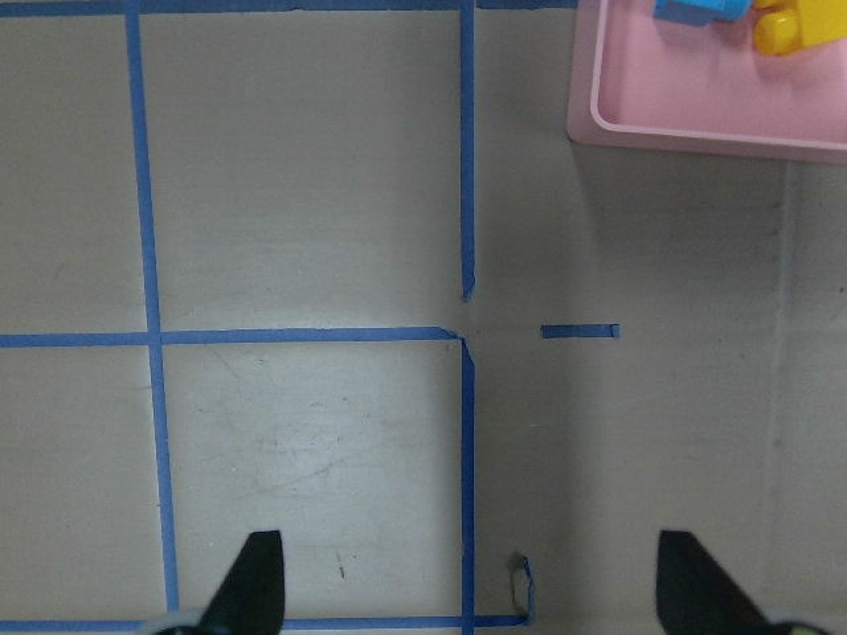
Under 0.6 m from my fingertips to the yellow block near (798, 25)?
Yes.

